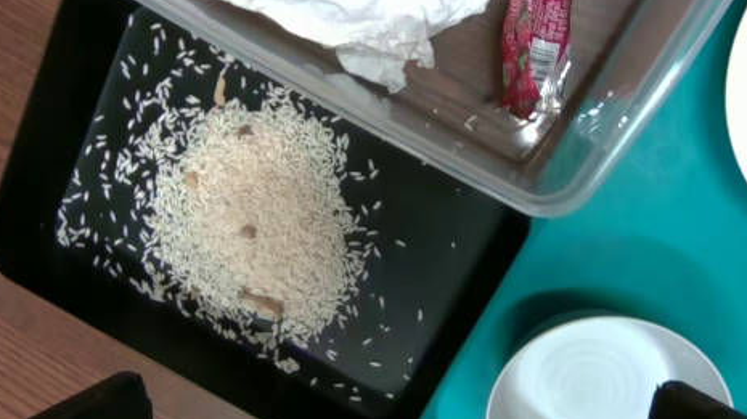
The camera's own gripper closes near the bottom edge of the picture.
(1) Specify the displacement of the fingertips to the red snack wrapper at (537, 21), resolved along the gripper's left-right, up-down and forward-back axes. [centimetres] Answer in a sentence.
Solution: Seen from the gripper's frame, the fingertips reach the red snack wrapper at (537, 21) by moving 6.1 cm right, 4.6 cm up and 18.5 cm forward.
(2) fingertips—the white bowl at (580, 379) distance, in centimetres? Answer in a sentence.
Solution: The white bowl at (580, 379) sits 24.1 cm from the gripper's fingertips.
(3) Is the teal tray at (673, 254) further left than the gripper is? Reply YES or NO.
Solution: NO.
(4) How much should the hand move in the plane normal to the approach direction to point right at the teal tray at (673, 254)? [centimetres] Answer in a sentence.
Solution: In the tool frame, pointing the fingers straight at the teal tray at (673, 254) calls for a shift of 15.0 cm right and 7.6 cm down.
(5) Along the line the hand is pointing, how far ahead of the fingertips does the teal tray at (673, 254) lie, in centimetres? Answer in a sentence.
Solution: For the fingertips to be even with the teal tray at (673, 254), the arm must advance 18.1 cm.
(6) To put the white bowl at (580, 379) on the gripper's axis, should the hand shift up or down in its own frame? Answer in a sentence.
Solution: To aim directly at the white bowl at (580, 379), the end effector must shift, in its own frame, down.
